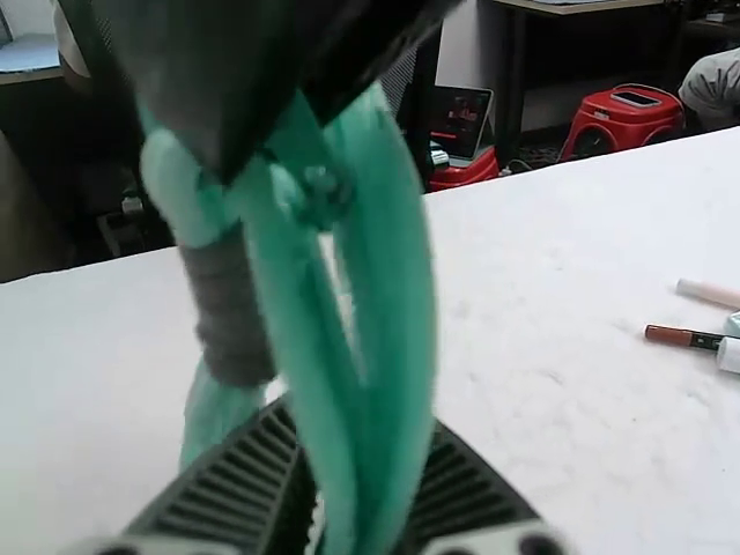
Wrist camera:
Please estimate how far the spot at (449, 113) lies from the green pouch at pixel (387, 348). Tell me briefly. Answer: About 142.9 cm apart.
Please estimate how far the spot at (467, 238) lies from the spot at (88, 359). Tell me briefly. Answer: About 30.8 cm apart.
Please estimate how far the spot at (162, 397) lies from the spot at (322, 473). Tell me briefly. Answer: About 26.7 cm apart.
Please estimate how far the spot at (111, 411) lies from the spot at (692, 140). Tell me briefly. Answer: About 64.9 cm apart.
